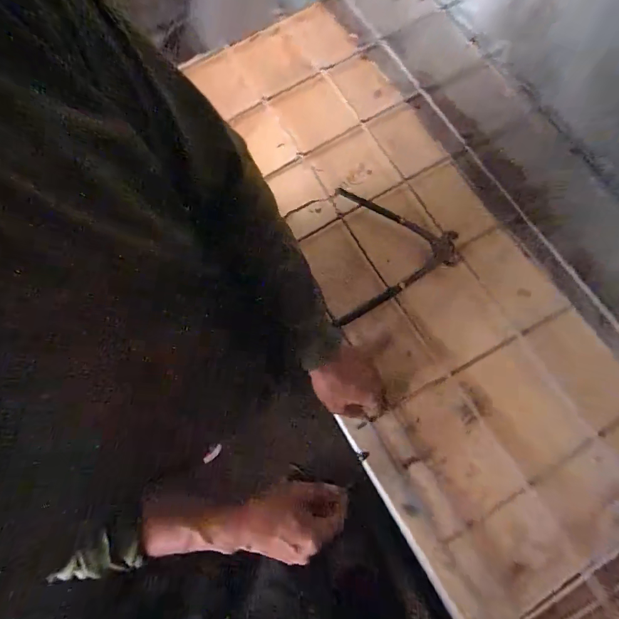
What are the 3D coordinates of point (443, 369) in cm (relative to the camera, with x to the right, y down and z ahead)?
(18.5, 8.0, 50.5)

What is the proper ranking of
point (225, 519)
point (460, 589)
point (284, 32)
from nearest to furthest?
point (225, 519) → point (460, 589) → point (284, 32)

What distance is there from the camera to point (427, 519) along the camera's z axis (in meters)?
0.483

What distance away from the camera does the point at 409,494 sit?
1.613 feet

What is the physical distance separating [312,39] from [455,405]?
25.89 inches

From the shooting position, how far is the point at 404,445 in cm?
50.2

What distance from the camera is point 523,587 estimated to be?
460 millimetres

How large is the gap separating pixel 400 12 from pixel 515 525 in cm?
85.2

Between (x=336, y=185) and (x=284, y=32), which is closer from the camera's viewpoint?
(x=336, y=185)

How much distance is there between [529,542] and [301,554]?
0.302 meters

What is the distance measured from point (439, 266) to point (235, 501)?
0.403 m

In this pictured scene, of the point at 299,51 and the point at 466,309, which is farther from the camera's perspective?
the point at 299,51

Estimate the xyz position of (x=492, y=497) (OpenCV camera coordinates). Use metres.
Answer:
(0.236, 0.240, 0.486)

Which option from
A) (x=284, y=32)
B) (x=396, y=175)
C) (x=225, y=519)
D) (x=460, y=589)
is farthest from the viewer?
(x=284, y=32)

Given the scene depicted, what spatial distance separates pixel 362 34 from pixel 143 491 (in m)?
0.768

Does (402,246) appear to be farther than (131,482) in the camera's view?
Yes

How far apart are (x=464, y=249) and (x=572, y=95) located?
1.076ft

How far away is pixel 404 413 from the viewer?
0.505 metres

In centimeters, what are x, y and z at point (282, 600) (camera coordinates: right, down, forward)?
(-4.4, 47.6, 62.3)

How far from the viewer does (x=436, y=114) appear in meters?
0.591

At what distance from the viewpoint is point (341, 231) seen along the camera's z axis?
0.557m

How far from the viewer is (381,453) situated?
506mm

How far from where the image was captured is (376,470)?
0.505 meters
